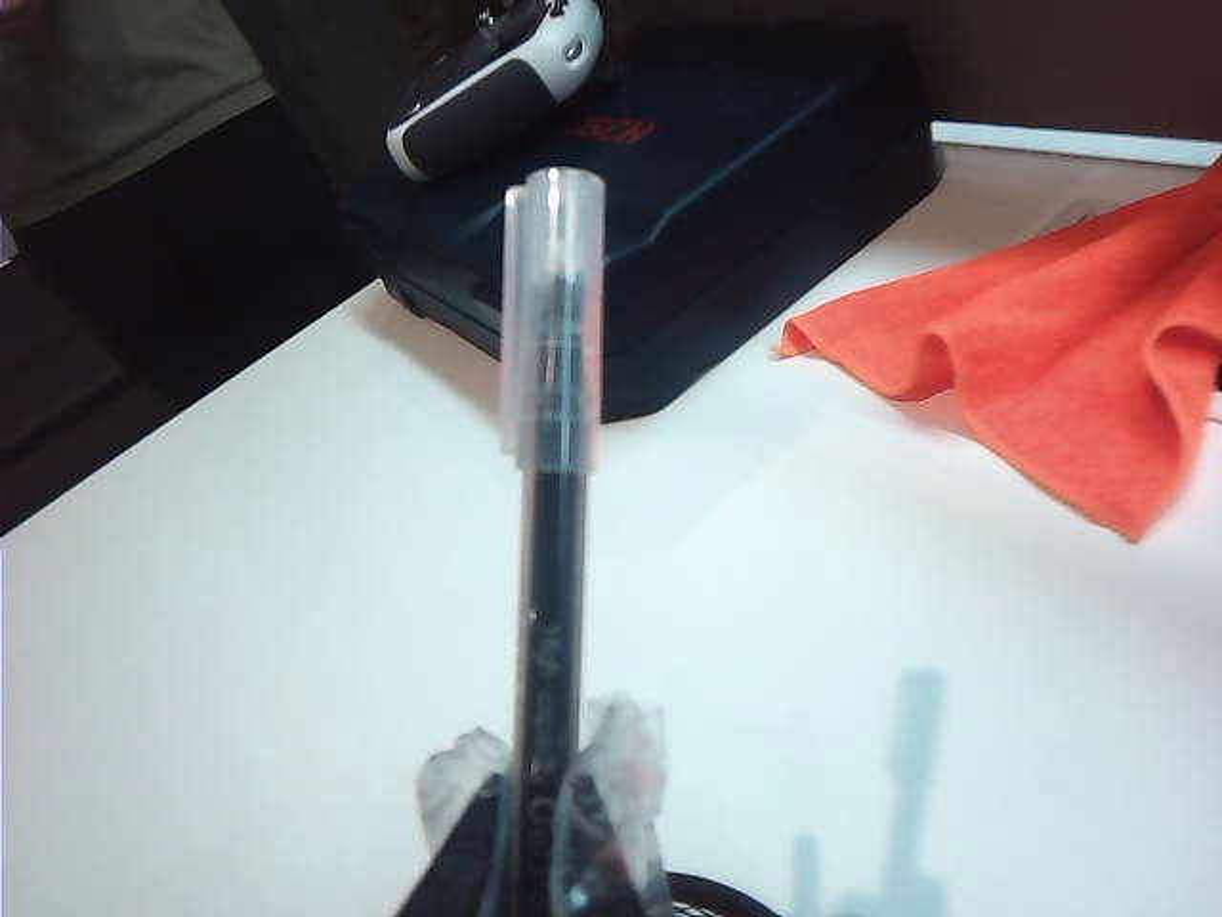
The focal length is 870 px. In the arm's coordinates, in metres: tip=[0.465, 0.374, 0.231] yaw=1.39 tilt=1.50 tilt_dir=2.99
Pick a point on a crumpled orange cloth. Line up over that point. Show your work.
Crumpled orange cloth: at (1072, 362)
Going straight down, the gripper lands: below the picture
Error right in the picture: about 0.140 m
Error up in the picture: about 0.261 m
Picture right, in the arm's axes = (cos(yaw), sin(yaw)) = (cos(1.39), sin(1.39)) = (0.180, 0.984)
Picture up, in the arm's axes = (-sin(yaw), cos(yaw)) = (-0.984, 0.180)
Move = error right * picture right + error up * picture up = 0.140 * (0.180, 0.984) + 0.261 * (-0.984, 0.180) = (-0.232, 0.185) m
New position = tip + move = (0.465, 0.374) + (-0.232, 0.185) = (0.233, 0.559) m
Length of the move = sqrt((-0.232)^2 + 0.185^2) = 0.297 m
Lined up before the move (within 0.02 m)? 0.297 >= 0.02, so no
